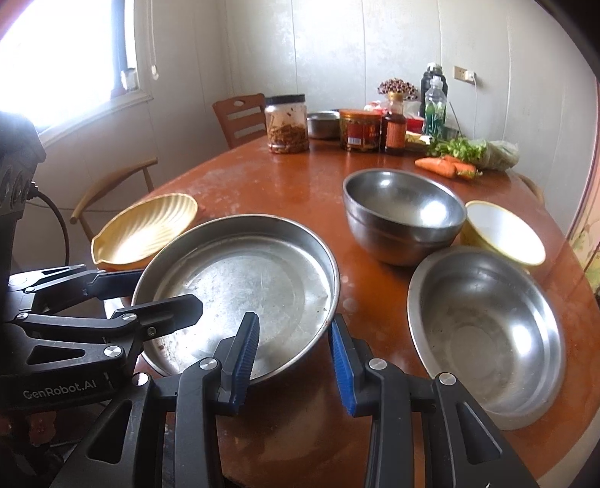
the depth at the deep steel bowl at column 402, row 215? Round it.
Estimated at 9 inches.
the depth at the wide steel bowl at column 486, row 336? Round it.
Estimated at 5 inches.
the depth at pixel column 385, row 379? Round it.
Estimated at 3 inches.
the depth at pixel column 473, row 164? Round it.
Estimated at 17 inches.
